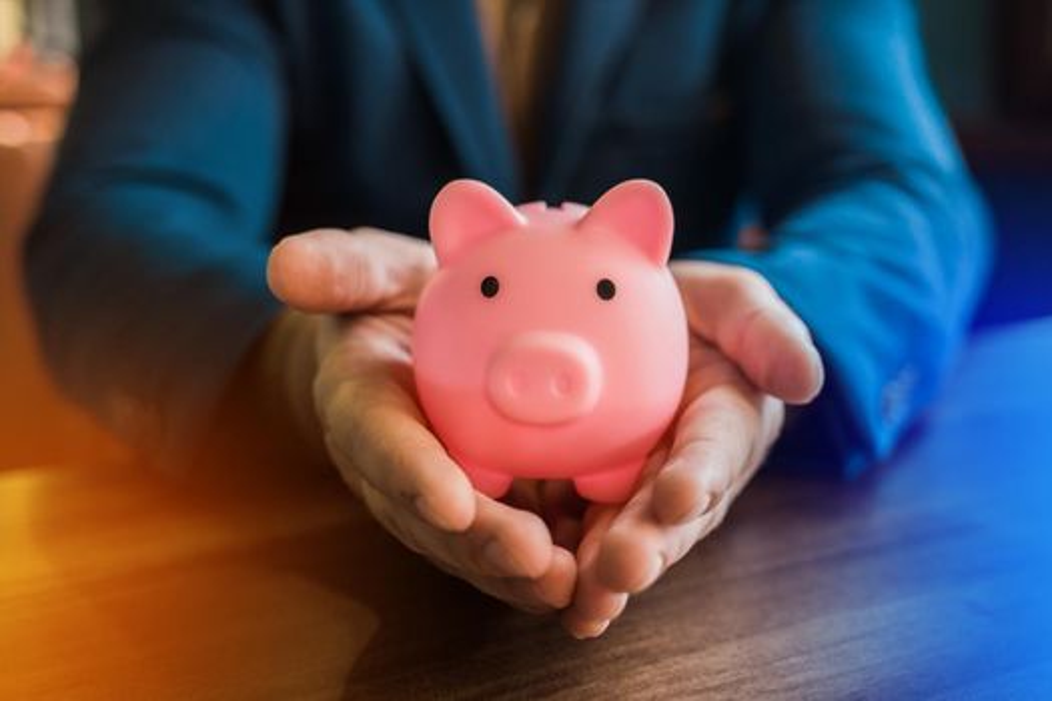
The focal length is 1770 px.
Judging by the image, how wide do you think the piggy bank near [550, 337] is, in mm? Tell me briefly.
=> A gripper closing on the piggy bank near [550, 337] needs an opening of about 87 mm.
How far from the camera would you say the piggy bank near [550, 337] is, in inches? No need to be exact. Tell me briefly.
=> The camera sees the piggy bank near [550, 337] at a depth of 22 in.
